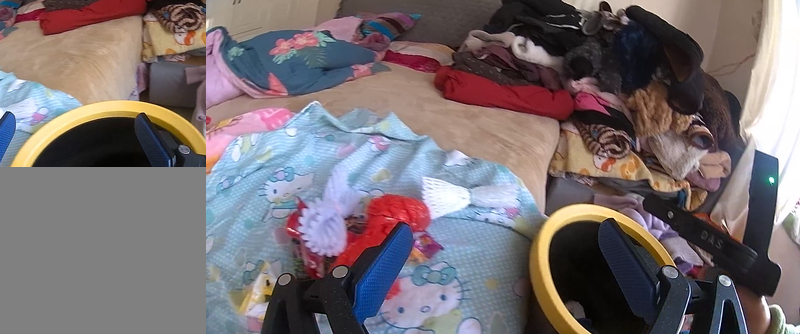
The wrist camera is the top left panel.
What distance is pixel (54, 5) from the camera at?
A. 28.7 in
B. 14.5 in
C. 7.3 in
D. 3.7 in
A
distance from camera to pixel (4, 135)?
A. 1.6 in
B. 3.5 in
B
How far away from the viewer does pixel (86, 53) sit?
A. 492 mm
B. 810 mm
A
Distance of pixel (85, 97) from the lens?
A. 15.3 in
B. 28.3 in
A
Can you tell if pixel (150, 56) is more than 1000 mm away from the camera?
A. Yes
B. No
B
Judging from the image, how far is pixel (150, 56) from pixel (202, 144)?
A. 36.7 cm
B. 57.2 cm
B
